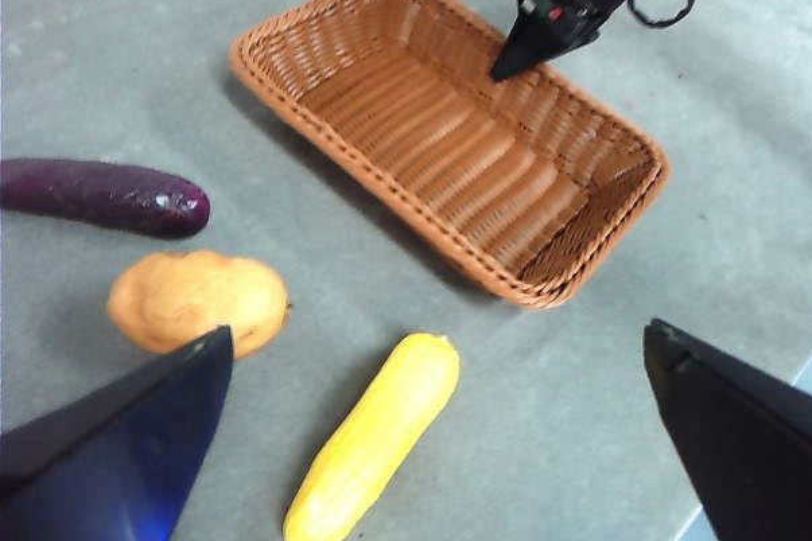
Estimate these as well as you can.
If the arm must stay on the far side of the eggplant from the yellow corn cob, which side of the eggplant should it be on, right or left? Left
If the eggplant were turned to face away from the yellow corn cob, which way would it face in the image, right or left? Left
